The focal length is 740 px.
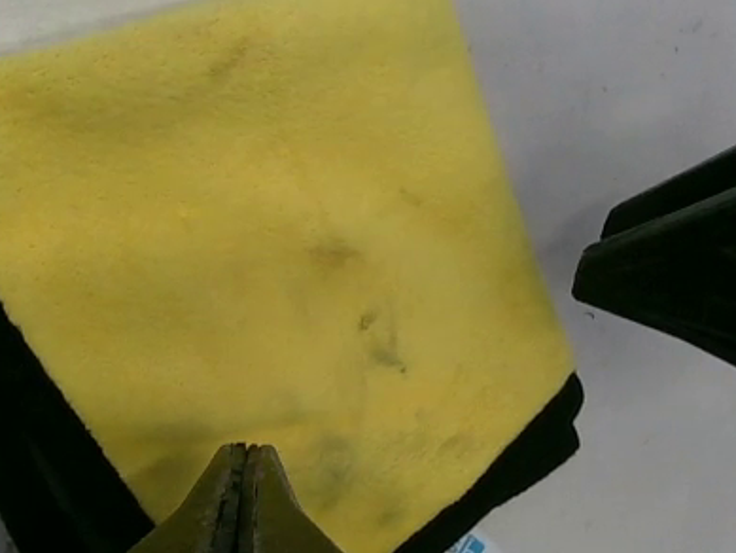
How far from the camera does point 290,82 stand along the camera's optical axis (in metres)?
0.176

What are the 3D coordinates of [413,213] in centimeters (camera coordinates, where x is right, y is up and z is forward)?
(1.2, 1.6, 19.9)

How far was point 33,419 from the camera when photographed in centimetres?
13.4

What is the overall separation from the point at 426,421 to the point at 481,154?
0.078 metres

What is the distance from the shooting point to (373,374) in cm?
18.8

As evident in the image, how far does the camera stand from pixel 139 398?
5.89 inches

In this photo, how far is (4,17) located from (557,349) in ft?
0.566

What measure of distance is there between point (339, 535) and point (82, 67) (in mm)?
120

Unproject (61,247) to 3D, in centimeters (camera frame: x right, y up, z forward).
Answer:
(-6.1, 0.6, 14.1)

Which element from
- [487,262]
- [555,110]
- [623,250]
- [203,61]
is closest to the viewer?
[203,61]

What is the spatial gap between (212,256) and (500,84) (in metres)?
0.115

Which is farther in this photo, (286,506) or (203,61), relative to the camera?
(203,61)

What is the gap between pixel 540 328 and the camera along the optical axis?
22.7 cm

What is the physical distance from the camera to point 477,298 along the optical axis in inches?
8.38

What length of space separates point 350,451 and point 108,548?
0.063 metres

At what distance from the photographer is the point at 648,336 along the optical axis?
27.6 centimetres

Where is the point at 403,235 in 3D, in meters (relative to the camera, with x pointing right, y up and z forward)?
(0.009, 0.010, 0.197)

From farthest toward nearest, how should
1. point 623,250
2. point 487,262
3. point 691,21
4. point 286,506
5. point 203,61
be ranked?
point 691,21 → point 487,262 → point 623,250 → point 203,61 → point 286,506

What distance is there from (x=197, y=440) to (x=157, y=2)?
9.9 centimetres

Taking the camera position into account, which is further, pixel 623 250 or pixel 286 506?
pixel 623 250

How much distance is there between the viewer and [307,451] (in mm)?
174

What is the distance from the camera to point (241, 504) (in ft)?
0.351

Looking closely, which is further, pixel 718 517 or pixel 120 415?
pixel 718 517
